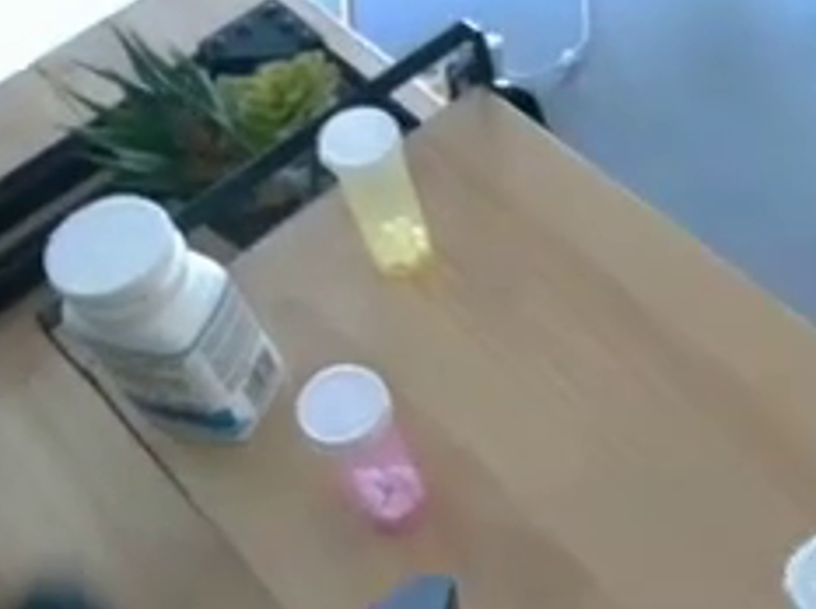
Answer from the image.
Viewing this photo upside down, on which side of the pale yellow bottle at (365, 155) does the small bottle at (162, 320) appear: right or left?
=> right
If the image were spun half a turn in its own plane, would the small bottle at (162, 320) lie to the right or left of the pale yellow bottle at (365, 155)?
=> right
